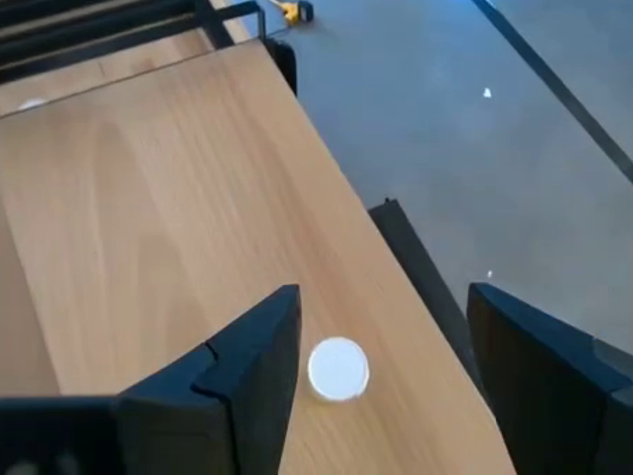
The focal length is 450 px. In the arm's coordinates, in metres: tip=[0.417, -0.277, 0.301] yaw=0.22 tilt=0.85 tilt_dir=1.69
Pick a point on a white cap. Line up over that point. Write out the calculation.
White cap: pixel (337, 358)
Where the gripper would land: (349, 370)
Error right in the image ≈ -0.005 m
Error up in the image ≈ 0.005 m
Image right, in the arm's axes = (cos(yaw), sin(yaw)) = (cos(0.22), sin(0.22)) = (0.976, 0.218)
Image up, in the arm's axes = (-sin(yaw), cos(yaw)) = (-0.218, 0.976)
Move = error right × image right + error up × image up = -0.005 × (0.976, 0.218) + 0.005 × (-0.218, 0.976) = (-0.006, 0.004) m
Goal = tip + move = (0.417, -0.277) + (-0.006, 0.004) = (0.411, -0.273) m
Distance to move = √((-0.006)² + 0.004²) = 0.007 m
Lined up already (within 0.02 m)? 0.007 < 0.02, so yes
